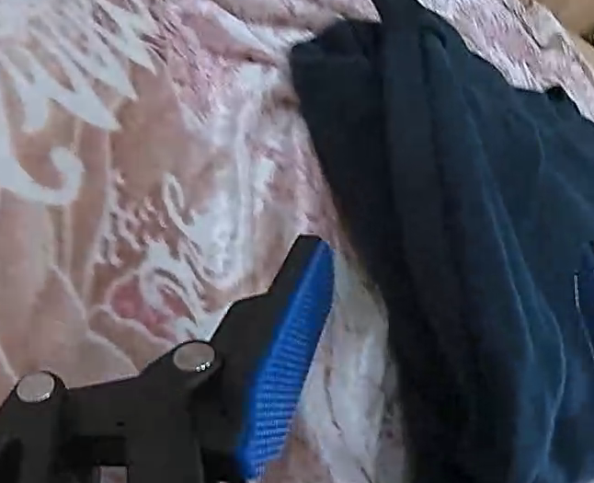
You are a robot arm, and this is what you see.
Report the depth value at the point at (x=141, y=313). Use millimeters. 139
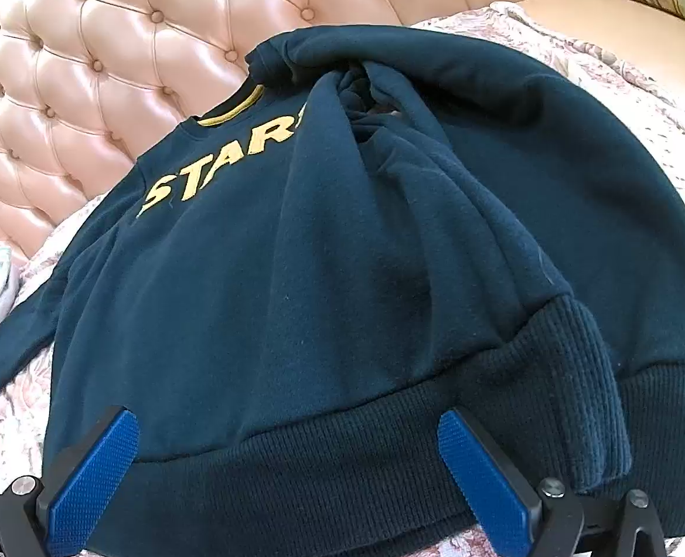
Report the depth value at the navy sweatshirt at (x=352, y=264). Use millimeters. 120
